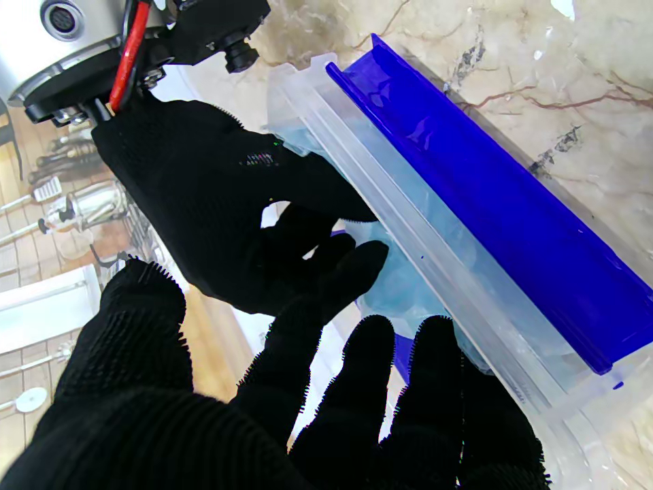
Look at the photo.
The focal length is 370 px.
checking depth order, the point at x=515, y=152 or the point at x=30, y=350 nearer the camera?
The point at x=515, y=152
From where this photo was taken, how far away is the point at x=541, y=70?
0.135 m
What is the Euclidean distance between the point at x=191, y=249 and the point at x=541, y=70?
0.153 m
What's the camera depth reading for the point at x=522, y=120?
0.149 m
Estimate how far the point at x=70, y=102 lies from the point at x=515, y=152 in the physical scene.
0.178 m
Guess how far the point at x=191, y=249 is from the lens.
0.162 m
Report the depth value at the point at x=484, y=88.
0.160 m
